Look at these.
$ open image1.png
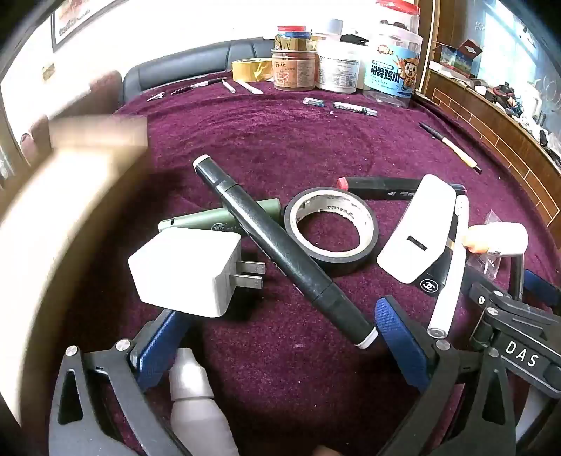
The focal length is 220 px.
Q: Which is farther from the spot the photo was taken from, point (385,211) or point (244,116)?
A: point (244,116)
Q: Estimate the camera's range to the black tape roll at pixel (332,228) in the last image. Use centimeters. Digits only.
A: 14.2
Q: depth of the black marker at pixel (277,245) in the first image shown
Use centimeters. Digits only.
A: 10.4
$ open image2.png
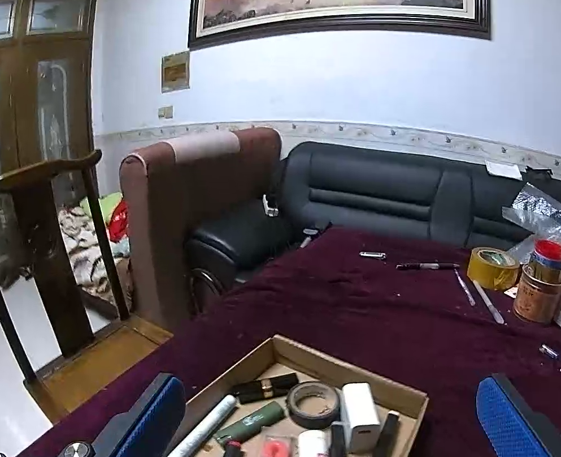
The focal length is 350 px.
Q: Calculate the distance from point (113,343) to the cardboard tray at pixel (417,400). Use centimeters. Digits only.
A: 82.7
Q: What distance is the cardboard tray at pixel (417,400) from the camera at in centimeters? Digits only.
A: 30.5
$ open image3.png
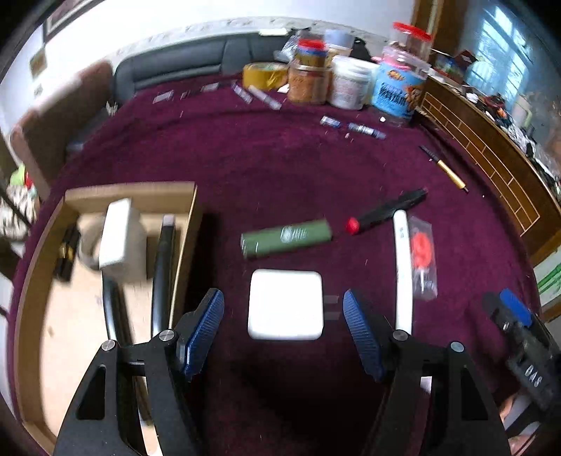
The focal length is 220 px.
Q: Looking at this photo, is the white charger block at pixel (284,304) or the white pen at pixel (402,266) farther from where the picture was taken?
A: white pen
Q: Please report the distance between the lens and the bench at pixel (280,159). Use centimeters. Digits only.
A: 25.9
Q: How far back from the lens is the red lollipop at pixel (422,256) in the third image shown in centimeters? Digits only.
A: 18.4
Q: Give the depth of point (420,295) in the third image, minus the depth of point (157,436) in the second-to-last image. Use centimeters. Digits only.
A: 8.2
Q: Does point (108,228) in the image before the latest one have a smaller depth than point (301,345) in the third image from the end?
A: no
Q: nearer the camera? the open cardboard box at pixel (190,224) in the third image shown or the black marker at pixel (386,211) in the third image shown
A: open cardboard box
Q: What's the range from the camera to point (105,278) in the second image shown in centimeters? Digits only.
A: 155.2
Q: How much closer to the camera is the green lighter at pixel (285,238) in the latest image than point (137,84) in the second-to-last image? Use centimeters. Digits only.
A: 234.6
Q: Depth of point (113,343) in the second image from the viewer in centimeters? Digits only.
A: 84.9
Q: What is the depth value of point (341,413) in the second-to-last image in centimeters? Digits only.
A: 30.9
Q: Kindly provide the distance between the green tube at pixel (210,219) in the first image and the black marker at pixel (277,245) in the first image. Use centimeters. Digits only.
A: 4.9
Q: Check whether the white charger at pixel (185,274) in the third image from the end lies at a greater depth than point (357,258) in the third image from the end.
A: no
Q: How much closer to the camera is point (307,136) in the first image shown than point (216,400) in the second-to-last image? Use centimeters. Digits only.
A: 11.9
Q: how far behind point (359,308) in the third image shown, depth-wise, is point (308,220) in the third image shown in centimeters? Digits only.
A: 11.4
